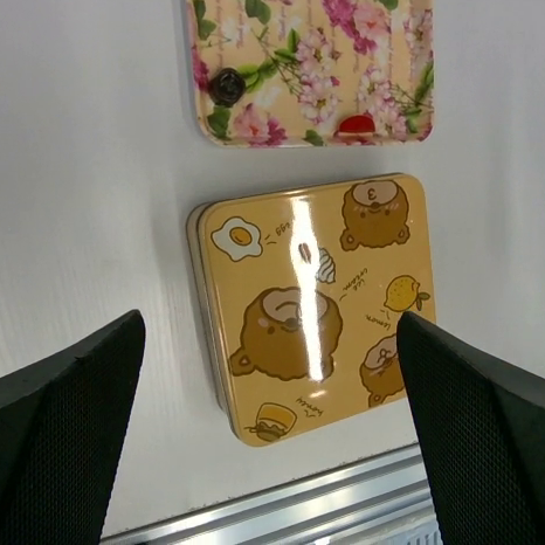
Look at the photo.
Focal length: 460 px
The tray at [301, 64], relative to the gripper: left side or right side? My answer: right.
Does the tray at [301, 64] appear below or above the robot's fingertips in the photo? The tray at [301, 64] appears above the robot's fingertips in the photo.
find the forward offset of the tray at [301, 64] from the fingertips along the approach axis Around 281 mm to go.
